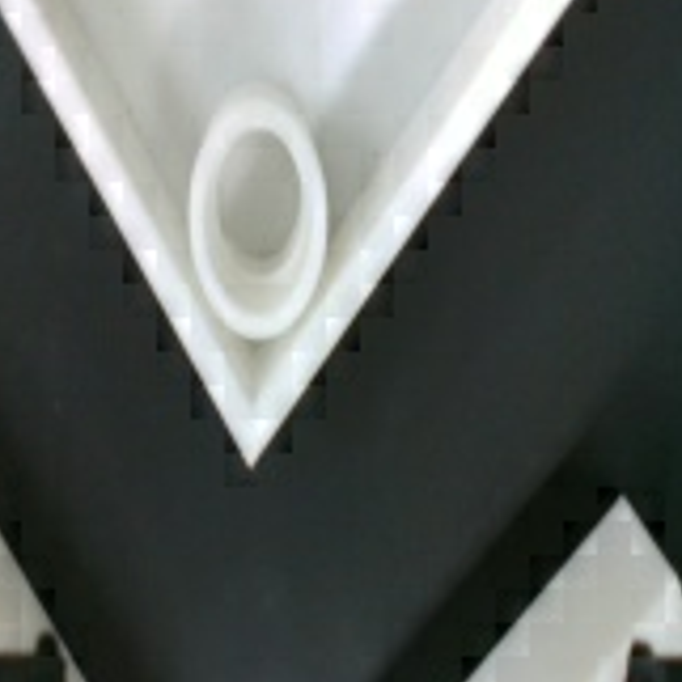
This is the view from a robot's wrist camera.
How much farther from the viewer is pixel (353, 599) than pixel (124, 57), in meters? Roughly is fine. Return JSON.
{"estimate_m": 0.04}
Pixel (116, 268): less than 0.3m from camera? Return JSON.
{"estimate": true}
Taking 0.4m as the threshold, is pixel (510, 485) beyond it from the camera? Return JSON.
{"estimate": false}
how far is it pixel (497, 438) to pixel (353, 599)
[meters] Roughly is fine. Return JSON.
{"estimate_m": 0.05}
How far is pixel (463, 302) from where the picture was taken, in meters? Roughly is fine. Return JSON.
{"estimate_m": 0.19}
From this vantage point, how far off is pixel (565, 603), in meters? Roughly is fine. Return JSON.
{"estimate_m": 0.20}
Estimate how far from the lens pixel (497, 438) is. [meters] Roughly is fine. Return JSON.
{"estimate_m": 0.20}
